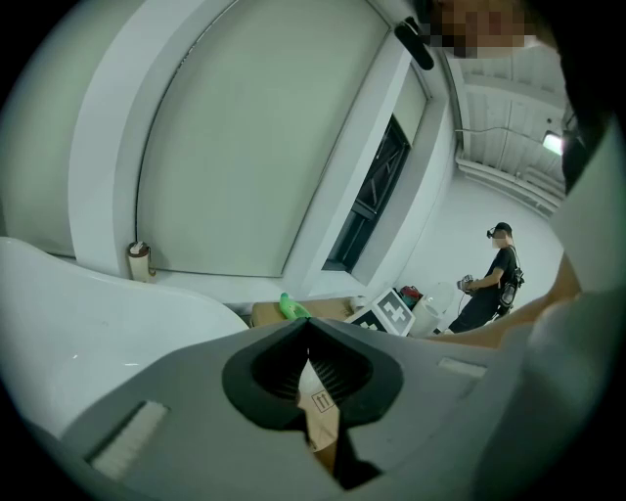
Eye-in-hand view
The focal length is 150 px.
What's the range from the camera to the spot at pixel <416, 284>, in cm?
I'd say 223.4 centimeters.

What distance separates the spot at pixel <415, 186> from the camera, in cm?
About 113.1 centimeters from the camera.

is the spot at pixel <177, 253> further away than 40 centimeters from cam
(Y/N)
Y

